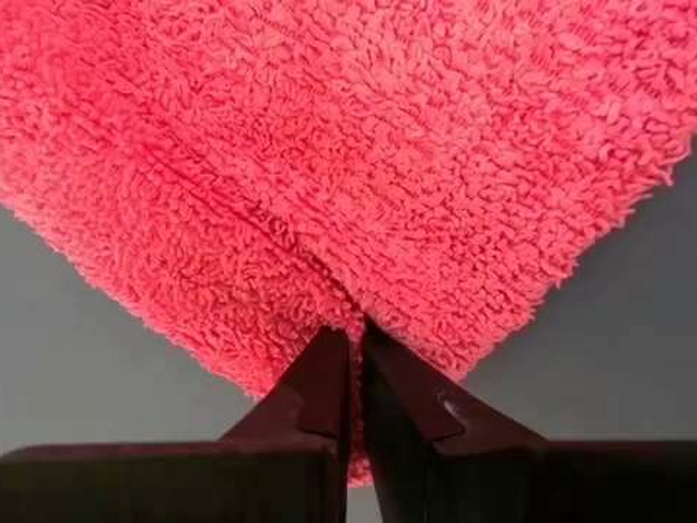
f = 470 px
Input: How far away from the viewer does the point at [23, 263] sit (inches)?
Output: 5.1 in
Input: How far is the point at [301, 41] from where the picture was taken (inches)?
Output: 3.3 in
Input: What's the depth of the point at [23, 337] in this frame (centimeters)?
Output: 14.3 cm
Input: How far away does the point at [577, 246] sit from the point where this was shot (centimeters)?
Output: 8.3 cm
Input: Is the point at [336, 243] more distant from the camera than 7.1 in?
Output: nope
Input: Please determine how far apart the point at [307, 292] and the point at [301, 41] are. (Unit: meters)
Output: 0.047 m
